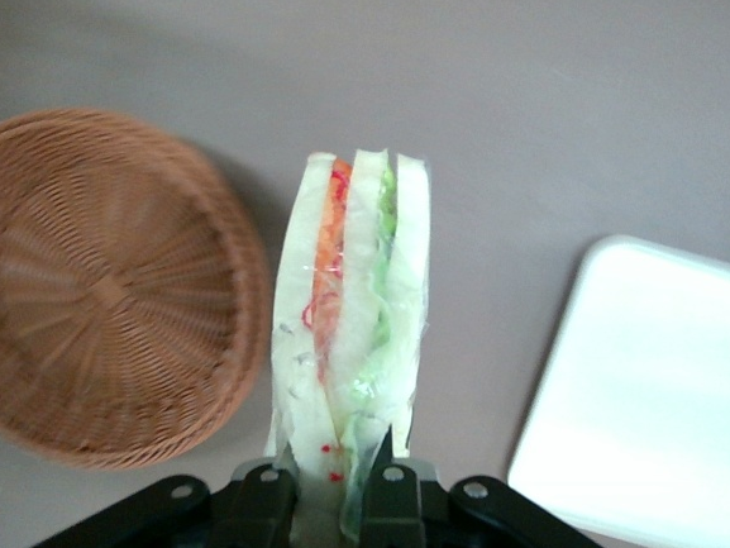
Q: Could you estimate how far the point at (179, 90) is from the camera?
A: About 416 mm
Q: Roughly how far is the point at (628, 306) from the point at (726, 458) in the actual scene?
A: About 173 mm
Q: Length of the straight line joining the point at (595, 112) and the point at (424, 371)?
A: About 263 mm
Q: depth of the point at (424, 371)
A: About 441 mm
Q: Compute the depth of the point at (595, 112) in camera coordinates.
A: About 395 mm
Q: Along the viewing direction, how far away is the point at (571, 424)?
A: About 435 mm
